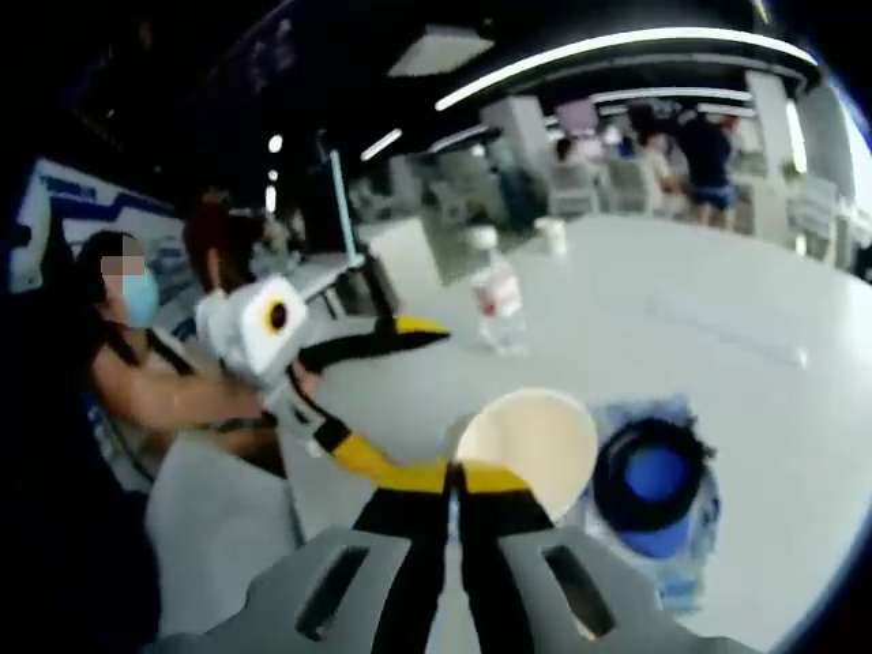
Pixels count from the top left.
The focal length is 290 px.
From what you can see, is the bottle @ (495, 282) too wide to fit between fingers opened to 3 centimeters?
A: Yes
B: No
A
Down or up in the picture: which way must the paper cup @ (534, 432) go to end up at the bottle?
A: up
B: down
A
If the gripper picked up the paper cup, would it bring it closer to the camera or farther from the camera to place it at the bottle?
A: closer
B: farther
B
